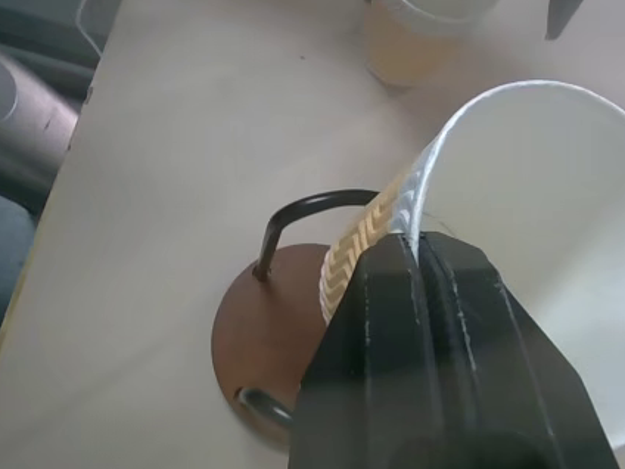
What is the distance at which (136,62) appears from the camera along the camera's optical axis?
343mm

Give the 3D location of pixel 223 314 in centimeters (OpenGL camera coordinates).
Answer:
(-4.6, -4.1, -31.0)

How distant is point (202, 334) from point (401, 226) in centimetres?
23.6

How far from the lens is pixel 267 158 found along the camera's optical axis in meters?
0.342

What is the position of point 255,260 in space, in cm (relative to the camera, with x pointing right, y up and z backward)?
(-3.0, -1.4, -32.4)

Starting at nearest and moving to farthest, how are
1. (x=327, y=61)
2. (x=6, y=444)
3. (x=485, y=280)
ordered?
(x=485, y=280) → (x=6, y=444) → (x=327, y=61)

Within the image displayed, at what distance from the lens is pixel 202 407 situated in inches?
11.95

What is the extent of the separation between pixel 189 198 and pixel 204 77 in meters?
0.076

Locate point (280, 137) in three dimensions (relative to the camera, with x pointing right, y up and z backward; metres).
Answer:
(-0.018, 0.058, -0.347)

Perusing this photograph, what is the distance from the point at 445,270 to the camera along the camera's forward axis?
7.5cm

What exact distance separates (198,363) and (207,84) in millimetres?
160

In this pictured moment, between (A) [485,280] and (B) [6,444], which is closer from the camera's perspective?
(A) [485,280]

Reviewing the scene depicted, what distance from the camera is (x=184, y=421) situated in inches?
11.86

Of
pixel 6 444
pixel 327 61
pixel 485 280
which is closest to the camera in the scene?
pixel 485 280

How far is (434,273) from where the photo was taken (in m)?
0.076

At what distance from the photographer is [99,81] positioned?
0.337 m

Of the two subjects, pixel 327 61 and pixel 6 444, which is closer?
pixel 6 444

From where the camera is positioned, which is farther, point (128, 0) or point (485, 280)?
point (128, 0)

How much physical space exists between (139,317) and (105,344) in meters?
0.020

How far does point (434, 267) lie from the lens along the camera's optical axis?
0.077 m

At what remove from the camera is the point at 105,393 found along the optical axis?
30.0 centimetres

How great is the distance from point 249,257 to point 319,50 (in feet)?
0.460
